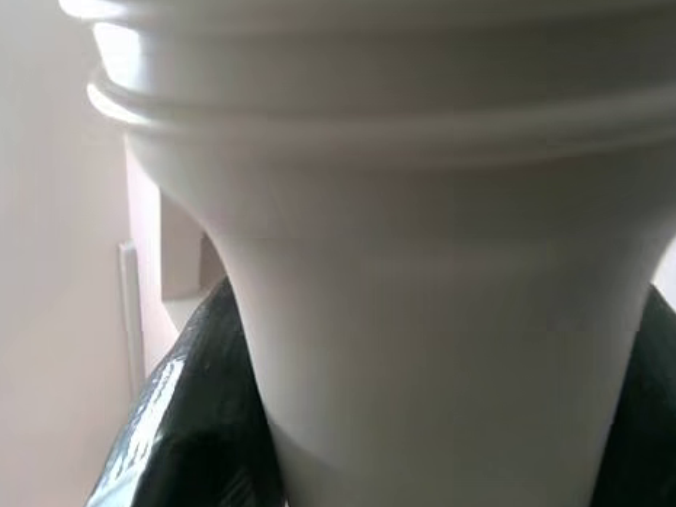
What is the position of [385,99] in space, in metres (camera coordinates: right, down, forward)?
(0.004, -0.014, 0.053)

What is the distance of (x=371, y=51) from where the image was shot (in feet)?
0.169

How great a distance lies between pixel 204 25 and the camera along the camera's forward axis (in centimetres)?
5.3

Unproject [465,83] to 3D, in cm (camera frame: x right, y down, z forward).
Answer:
(1.2, -1.5, 5.2)

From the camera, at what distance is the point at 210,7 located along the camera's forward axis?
0.052 meters

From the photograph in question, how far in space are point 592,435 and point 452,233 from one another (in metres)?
0.025

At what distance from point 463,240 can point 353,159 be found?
0.045 feet

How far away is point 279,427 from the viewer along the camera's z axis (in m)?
0.062

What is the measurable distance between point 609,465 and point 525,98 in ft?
0.126

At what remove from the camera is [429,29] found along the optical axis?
50 mm

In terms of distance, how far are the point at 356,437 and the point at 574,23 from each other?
1.70 inches

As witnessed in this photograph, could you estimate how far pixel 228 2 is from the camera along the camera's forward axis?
0.051 metres

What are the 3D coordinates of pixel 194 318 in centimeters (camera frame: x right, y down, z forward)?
(-1.7, 0.8, 7.2)

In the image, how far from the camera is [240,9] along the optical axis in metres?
0.051

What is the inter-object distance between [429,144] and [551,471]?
0.114 ft

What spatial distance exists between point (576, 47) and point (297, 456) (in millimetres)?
48

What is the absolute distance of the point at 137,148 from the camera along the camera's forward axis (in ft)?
0.206

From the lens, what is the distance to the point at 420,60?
51mm
